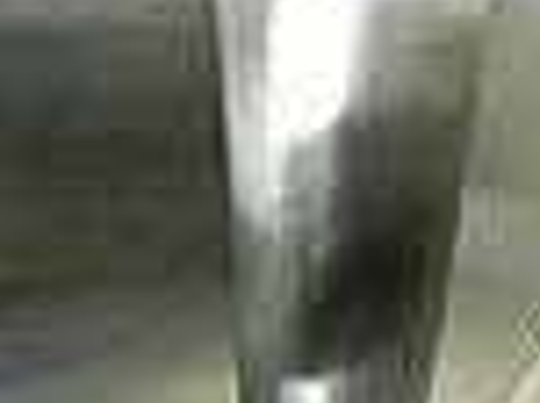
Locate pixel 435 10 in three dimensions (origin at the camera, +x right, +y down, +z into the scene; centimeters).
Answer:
(2.2, -2.5, 8.5)

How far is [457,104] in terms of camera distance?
93 mm

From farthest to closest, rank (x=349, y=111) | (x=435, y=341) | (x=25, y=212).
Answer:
(x=25, y=212) → (x=435, y=341) → (x=349, y=111)

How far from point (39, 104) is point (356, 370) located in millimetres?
75

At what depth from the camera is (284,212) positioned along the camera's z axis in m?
0.087

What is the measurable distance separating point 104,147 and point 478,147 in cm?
17.7

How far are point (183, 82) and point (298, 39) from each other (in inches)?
2.58

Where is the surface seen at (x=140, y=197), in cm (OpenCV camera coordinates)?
(-2.7, -0.1, 14.7)

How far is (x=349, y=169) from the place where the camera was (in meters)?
0.084

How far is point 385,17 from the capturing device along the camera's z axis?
80mm

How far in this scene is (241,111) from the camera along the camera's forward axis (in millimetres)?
88

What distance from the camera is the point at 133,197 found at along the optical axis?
0.479 ft

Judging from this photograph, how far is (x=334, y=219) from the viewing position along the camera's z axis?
0.283 feet

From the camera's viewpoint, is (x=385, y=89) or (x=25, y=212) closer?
(x=385, y=89)

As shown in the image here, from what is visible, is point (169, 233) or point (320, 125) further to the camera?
point (169, 233)

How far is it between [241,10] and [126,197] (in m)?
0.071

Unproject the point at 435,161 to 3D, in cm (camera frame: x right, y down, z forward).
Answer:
(2.4, -0.6, 9.2)

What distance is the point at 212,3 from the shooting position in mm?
131

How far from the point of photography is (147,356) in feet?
0.555

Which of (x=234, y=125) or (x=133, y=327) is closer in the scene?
(x=234, y=125)

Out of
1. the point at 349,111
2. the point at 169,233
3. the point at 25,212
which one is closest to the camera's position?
the point at 349,111
